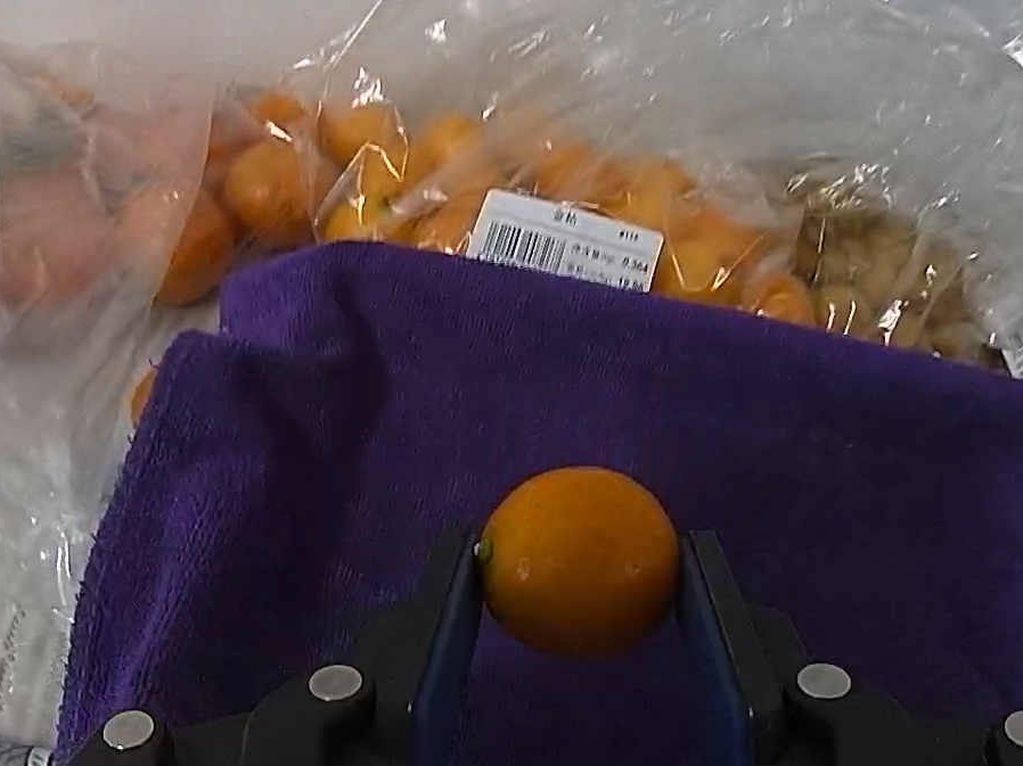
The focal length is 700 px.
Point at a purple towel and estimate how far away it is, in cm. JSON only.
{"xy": [971, 538], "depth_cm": 19.4}
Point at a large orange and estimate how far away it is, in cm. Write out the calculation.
Pixel: (578, 554)
Endpoints: (482, 562), (677, 562)
Apparent size = 677 - 482 = 195 px
Physical size ≈ 3.1 cm
Depth = focal length · physical size / apparent size = 700 · 3.1 / 195 = 11.1 cm
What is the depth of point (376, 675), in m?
0.078
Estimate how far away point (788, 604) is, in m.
0.169
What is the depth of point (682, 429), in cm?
19.4
